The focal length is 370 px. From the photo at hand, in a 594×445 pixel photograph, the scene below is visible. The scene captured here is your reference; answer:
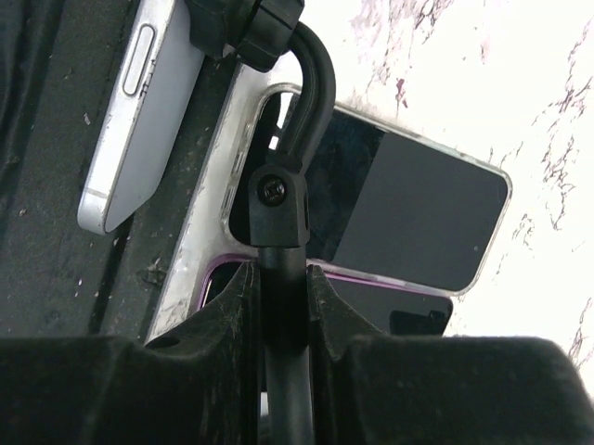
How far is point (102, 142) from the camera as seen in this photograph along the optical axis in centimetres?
9.7

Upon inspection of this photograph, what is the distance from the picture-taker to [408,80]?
0.18m

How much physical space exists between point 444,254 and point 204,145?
0.452ft

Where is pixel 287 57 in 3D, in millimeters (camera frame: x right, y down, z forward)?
(-5, -72, 156)

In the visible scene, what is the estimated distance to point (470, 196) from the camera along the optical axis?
0.20 metres

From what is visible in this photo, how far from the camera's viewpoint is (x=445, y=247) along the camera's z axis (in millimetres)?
199

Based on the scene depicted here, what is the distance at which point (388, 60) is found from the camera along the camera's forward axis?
0.17 meters

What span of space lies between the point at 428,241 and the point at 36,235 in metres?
0.18

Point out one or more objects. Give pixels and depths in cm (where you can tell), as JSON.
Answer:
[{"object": "purple case", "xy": [390, 311], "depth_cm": 20.1}, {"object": "silver phone", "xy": [140, 111], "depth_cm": 9.7}, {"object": "clear case", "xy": [408, 223]}]

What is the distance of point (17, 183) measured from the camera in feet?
0.45

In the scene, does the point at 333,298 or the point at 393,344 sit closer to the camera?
the point at 393,344

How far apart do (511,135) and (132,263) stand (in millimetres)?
212

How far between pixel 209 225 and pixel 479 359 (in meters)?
0.14

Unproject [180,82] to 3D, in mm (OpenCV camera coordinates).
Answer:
(-42, -50, 127)

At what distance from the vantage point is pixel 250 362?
0.08 m

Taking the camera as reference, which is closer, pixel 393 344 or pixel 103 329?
pixel 393 344

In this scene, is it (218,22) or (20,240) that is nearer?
(218,22)

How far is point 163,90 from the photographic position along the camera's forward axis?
11.0cm
